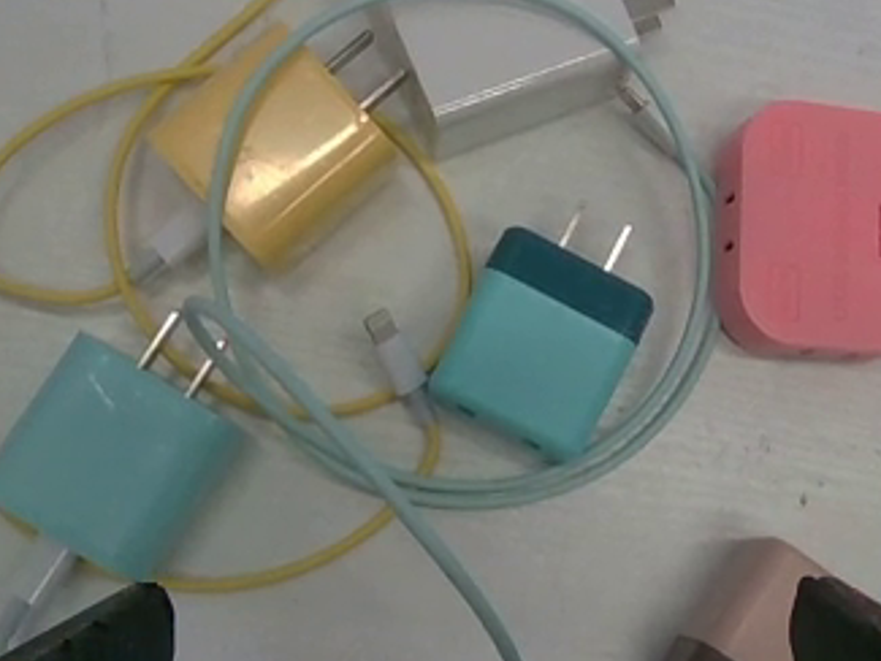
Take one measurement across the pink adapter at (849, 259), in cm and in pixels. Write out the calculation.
Physical size ≈ 6.4 cm
Edges: (849, 109), (849, 353)
Size in pixels = 353 - 109 = 244 px
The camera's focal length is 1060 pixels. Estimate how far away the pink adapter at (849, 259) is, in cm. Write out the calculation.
Depth = focal length × physical size / size in pixels = 1060 × 6.4 / 244 = 27.8 cm
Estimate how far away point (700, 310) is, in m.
0.28
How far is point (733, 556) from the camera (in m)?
0.28
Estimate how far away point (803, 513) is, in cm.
28.1
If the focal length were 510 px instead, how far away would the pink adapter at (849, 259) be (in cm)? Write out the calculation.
Depth = focal length × physical size / size in pixels = 510 × 6.4 / 244 = 13.4 cm
